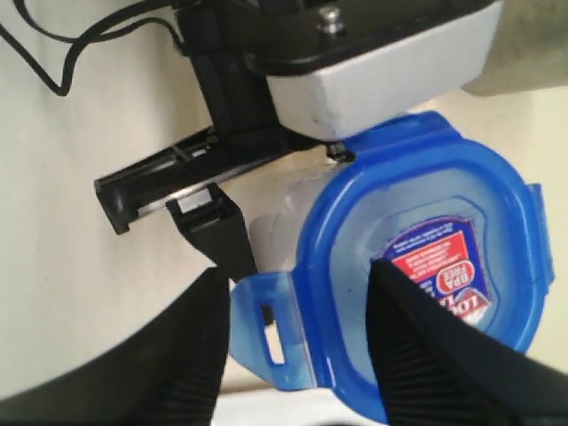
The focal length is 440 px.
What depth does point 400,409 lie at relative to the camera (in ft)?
0.30

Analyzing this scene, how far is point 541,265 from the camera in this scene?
138mm

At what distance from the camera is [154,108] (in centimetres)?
27.2

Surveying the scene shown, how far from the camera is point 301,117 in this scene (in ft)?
0.42

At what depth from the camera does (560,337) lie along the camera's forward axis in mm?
377

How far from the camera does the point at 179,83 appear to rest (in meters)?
0.28

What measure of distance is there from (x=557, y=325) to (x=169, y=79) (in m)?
0.37

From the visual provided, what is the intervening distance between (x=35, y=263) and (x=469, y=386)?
10.07 inches

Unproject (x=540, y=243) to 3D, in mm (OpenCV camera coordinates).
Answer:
(81, 15, 139)

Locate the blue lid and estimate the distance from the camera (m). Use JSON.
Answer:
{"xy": [418, 266], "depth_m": 0.131}

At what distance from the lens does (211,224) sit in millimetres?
161

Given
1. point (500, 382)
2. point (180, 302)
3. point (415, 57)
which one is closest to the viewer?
point (500, 382)

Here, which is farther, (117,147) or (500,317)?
(117,147)

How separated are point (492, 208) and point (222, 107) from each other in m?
0.10

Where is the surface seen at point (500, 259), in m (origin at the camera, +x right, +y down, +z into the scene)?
(0.068, 0.020, 0.138)

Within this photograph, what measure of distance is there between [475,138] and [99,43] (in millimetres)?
278

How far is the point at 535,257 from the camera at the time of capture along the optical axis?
0.451 ft

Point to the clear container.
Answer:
[274,222]

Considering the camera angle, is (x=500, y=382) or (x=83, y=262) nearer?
(x=500, y=382)
